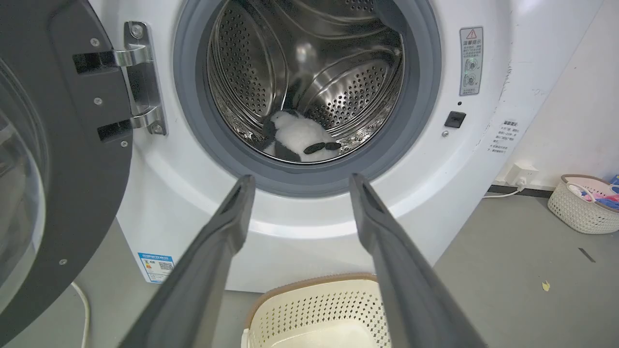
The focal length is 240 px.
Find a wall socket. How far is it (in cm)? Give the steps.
Location: (521, 170)
Edge pixels: (514, 185), (527, 164)
Apparent size = sqrt((527 - 514)^2 + (185 - 164)^2) = 25 px
Physical size: about 10.5 cm
Distance from the camera = focal length * physical size / apparent size = 240 * 10.5 / 25 = 100.8 cm
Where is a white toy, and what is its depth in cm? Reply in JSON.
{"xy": [300, 141], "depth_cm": 52.9}
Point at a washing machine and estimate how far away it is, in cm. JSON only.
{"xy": [149, 82], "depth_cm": 29.6}
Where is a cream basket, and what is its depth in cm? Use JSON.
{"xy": [321, 312], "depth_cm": 49.6}
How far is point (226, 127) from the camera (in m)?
0.413
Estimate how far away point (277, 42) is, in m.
0.620
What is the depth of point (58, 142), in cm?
22.5
